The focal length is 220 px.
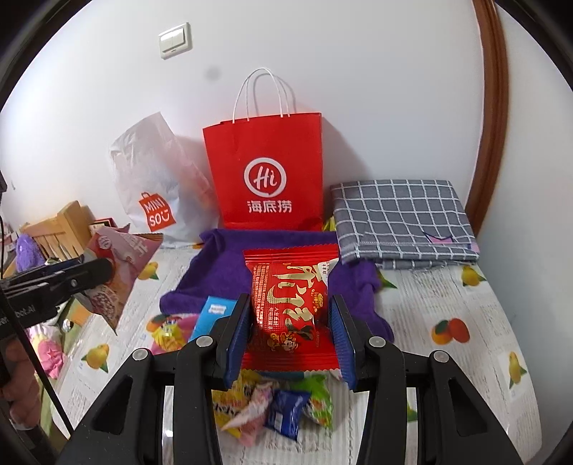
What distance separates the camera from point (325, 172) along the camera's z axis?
518mm

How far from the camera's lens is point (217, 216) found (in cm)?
51.2

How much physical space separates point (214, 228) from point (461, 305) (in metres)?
0.55

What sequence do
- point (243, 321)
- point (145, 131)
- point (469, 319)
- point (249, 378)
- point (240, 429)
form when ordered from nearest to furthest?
point (243, 321), point (240, 429), point (249, 378), point (469, 319), point (145, 131)

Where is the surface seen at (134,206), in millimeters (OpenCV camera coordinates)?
(-391, -93, 443)

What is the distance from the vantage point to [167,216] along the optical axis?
0.45 metres

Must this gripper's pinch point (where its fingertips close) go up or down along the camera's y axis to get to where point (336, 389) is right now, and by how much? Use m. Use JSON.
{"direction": "down", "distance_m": 0.154}

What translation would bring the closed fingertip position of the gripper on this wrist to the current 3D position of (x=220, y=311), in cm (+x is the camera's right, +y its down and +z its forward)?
(-9.9, 5.7, 15.4)

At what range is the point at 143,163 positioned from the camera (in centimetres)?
34.7

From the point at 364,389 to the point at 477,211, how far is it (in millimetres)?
685

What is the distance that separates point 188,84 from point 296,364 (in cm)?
57.9

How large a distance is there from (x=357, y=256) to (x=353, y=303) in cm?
8.6

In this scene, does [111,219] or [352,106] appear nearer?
[352,106]

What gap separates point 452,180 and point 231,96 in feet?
2.00

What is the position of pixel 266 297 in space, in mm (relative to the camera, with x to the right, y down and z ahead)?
(-13, 27, 108)

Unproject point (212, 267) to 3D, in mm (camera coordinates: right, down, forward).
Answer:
(-166, 50, 439)

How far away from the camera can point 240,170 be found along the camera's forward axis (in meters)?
0.41

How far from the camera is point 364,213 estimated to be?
1.510 ft

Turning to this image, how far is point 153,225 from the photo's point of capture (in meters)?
0.46

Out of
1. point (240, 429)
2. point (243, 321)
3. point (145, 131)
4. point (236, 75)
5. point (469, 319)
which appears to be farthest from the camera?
point (236, 75)

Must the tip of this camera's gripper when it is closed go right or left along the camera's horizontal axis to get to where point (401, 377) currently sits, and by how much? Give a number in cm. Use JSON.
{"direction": "right", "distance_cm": 3.5}

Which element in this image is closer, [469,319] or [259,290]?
[259,290]

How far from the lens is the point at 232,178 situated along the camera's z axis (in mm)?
423

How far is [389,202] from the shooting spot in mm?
480

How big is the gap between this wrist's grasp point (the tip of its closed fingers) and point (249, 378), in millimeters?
161

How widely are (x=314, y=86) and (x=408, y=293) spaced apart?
0.46m

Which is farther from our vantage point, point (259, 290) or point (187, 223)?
point (187, 223)
